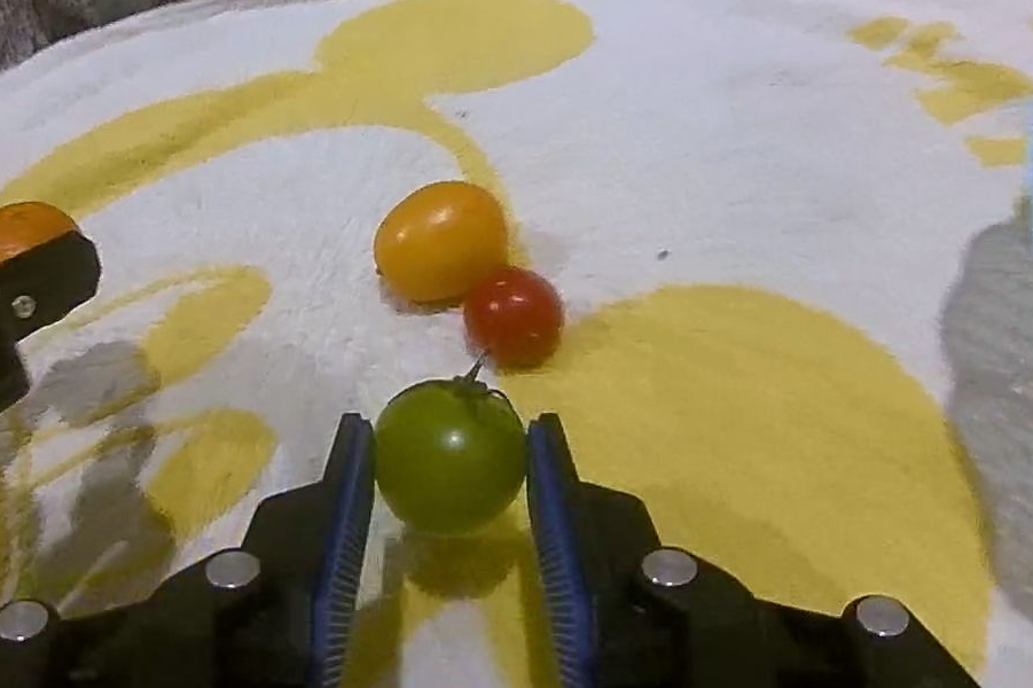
Q1. Picture a shutter sliding down over the image from the top. Which gets covered first: the green tomato at 448,438 or the small red tomato at 511,309?
Options: the green tomato | the small red tomato
A1. the small red tomato

Q2. If pixel size alone were used to judge real size, would that method overestimate or underestimate the small red tomato at 511,309 relative to the green tomato at 448,438?
Options: underestimate | overestimate
A2. underestimate

Q3. Suppose a lens blur is added that grows stronger with distance from the camera. Which of the green tomato at 448,438 or the small red tomato at 511,309 would be less blurred?
Options: the green tomato | the small red tomato
A3. the green tomato

